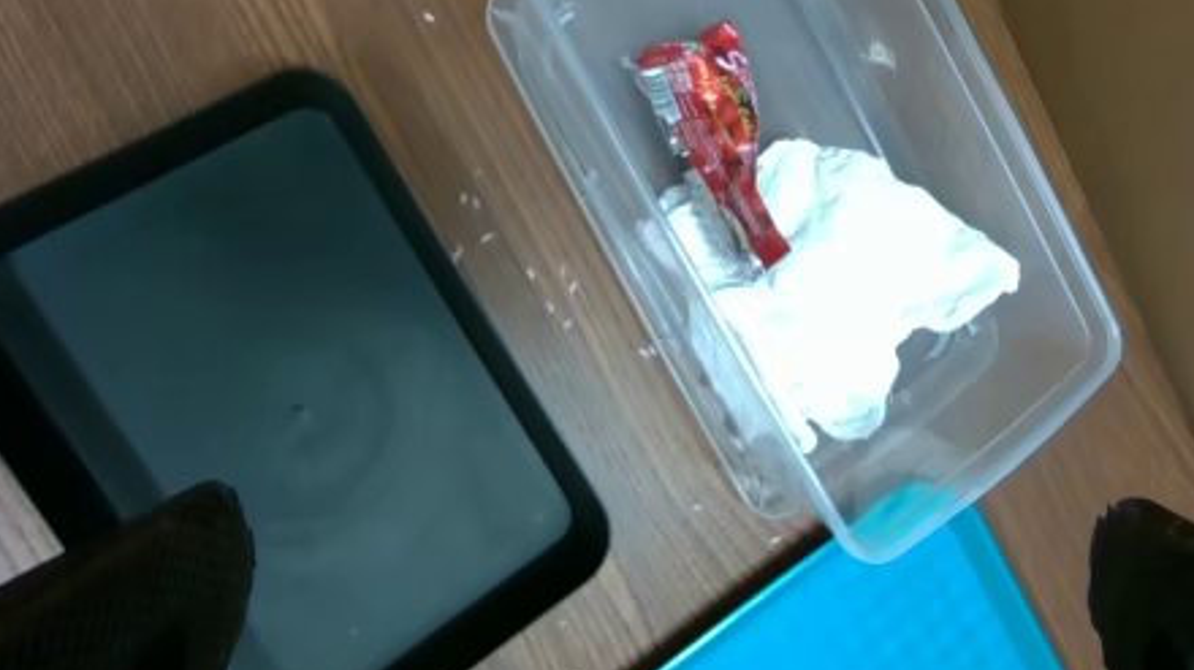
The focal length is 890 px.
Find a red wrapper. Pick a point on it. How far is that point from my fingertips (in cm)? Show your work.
Where the fingertips would meet: pixel (668, 535), depth ≈ 9.5 cm
Red wrapper: pixel (693, 71), depth ≈ 46.5 cm
Forward = object depth - fingertip depth = 46.5 - 9.5 = 37.0 cm
Right of the fingertips ≈ 0.9 cm
Down from the fingertips ≈ -11.3 cm
Straight-line distance = √(forward² + right² + down²) = √(37.0² + 0.9² + (-11.3)²) = 38.7 cm
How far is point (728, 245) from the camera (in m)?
0.455
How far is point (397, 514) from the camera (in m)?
0.420
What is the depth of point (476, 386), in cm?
43.8
